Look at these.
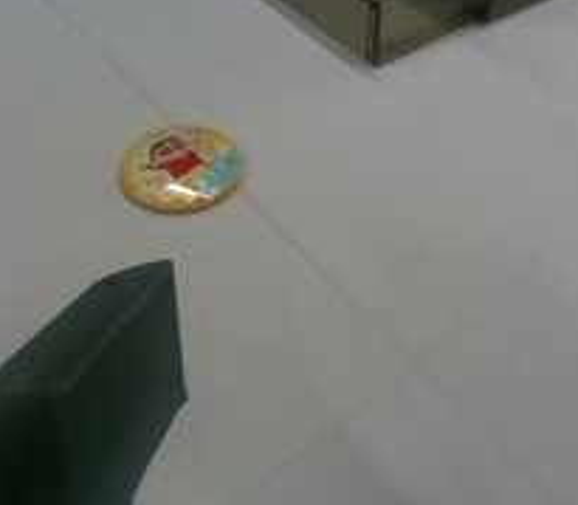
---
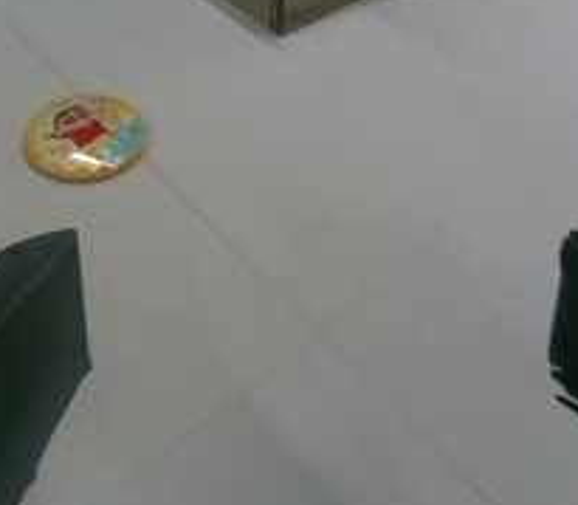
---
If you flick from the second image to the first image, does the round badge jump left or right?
Right
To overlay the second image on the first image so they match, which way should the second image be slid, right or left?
Right
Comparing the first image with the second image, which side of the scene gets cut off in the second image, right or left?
Left
